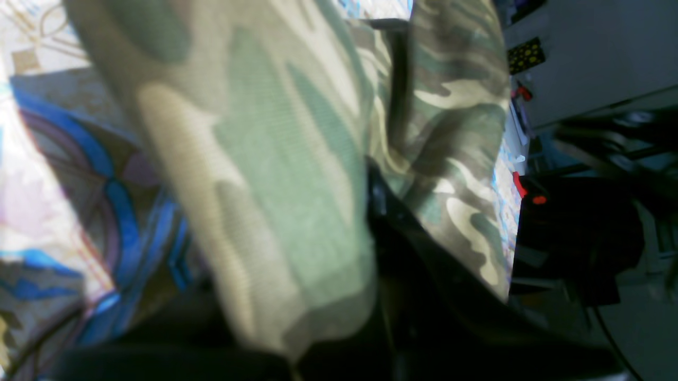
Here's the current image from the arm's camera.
Checking: how far is the spot at pixel (152, 180) from my camera right now? Use centimetres.
14.9 cm.
Give me the range from the camera to the spot at pixel (94, 274). Use centimetres.
13.0 cm.
How far does the spot at pixel (131, 235) lie from the point of view of this shot? Use centimetres.
14.0 cm.
Is distance camera to the spot at pixel (43, 190) smaller than 7 cm?
No.
